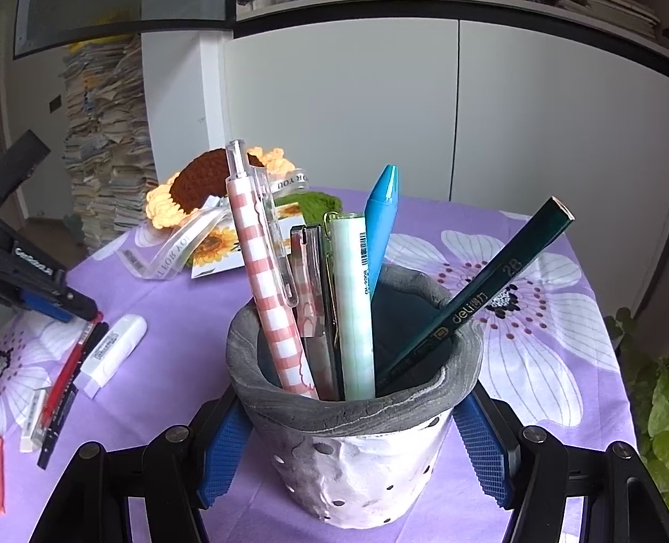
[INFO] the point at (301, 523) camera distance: 11.7 centimeters
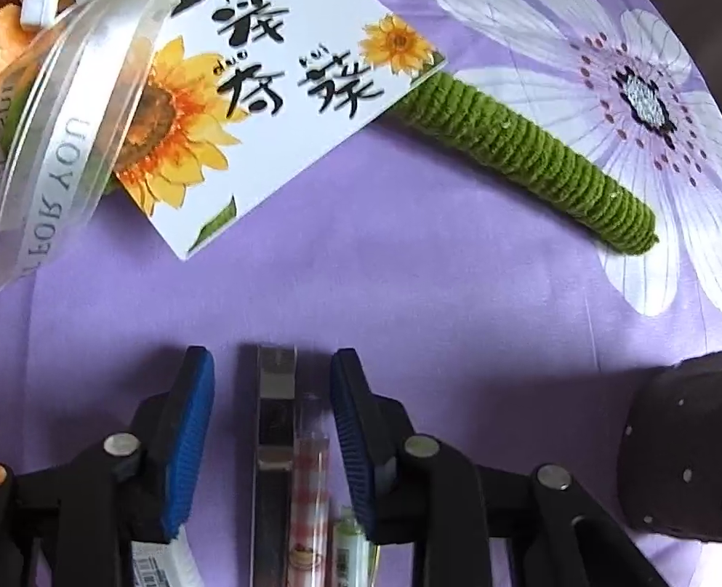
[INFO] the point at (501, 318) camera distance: 14.6 centimeters
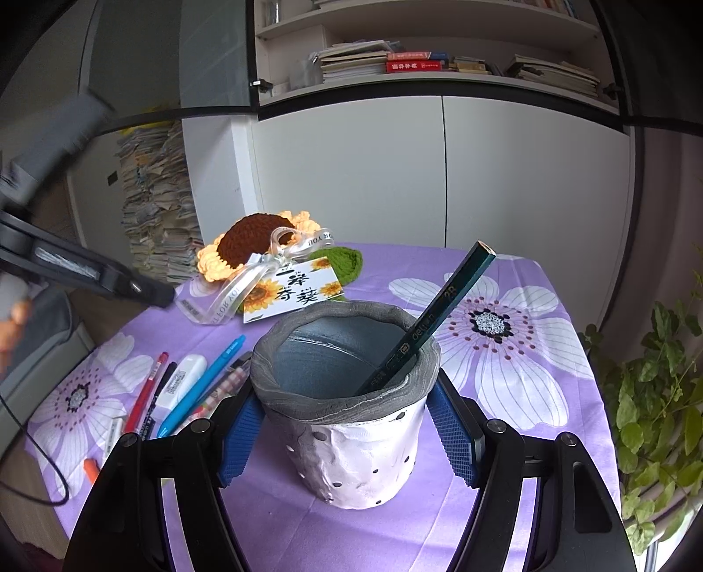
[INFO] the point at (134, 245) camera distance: 118.8 centimeters
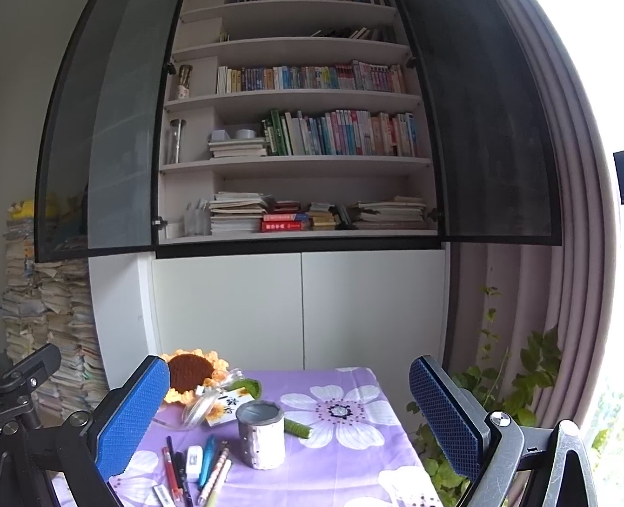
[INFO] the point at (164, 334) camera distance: 89.5 centimeters
